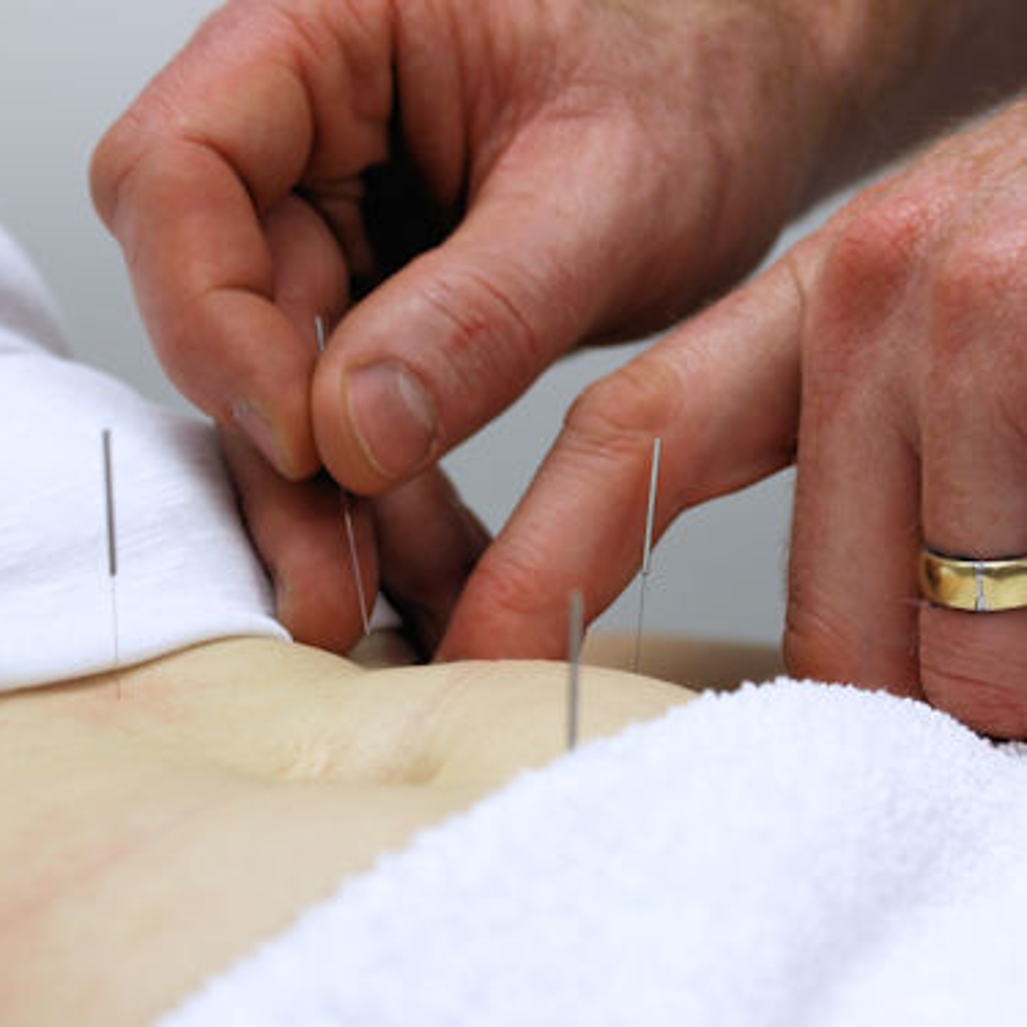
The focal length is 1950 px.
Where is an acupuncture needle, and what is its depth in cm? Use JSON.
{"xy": [349, 521], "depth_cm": 28.4}
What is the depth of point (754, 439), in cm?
27.4
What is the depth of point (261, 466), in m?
0.279
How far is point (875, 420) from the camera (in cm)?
25.0
